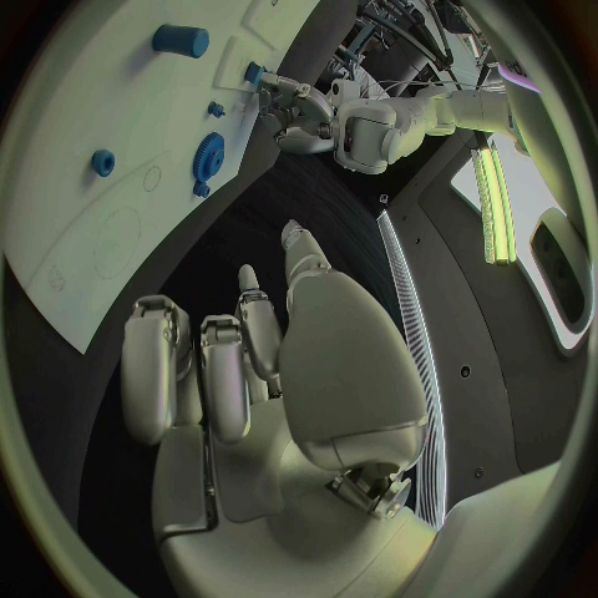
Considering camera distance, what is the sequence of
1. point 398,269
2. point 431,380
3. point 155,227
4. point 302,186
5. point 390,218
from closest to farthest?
point 155,227
point 431,380
point 302,186
point 398,269
point 390,218

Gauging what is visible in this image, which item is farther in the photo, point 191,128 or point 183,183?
point 183,183

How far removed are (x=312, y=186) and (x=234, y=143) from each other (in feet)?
5.229

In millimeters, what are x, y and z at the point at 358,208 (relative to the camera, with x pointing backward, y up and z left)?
(-2224, 1057, -940)

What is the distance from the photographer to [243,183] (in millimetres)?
443

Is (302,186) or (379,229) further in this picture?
(379,229)

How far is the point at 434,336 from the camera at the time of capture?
3.927ft

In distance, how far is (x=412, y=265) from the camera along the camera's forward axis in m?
1.687

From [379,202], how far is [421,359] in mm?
2198

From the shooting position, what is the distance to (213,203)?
0.323 m

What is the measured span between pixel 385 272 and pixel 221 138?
205.4 cm

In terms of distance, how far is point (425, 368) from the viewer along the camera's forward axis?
1154mm

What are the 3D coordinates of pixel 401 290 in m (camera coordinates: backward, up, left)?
(-1.716, 0.073, -1.251)

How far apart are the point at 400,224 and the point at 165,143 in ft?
8.940

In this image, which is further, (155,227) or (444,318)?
(444,318)

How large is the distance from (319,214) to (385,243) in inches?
56.13

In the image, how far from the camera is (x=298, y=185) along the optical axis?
57.28 inches

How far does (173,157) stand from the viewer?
130mm

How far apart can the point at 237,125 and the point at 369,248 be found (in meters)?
1.906

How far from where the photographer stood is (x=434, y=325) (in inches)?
48.57

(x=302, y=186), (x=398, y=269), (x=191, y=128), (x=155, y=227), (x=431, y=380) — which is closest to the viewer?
(x=191, y=128)

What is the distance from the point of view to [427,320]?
1306 mm

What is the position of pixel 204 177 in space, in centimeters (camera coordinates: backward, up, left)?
(-19.5, 13.8, 12.6)
